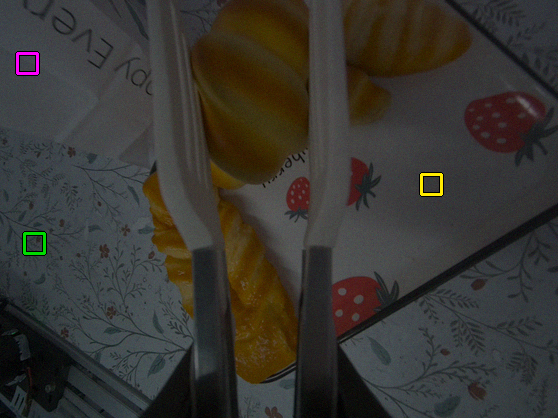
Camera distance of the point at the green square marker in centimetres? 35.3
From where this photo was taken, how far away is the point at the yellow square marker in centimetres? 21.8
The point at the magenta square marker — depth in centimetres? 14.8
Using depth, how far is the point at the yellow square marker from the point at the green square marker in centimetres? 55.1
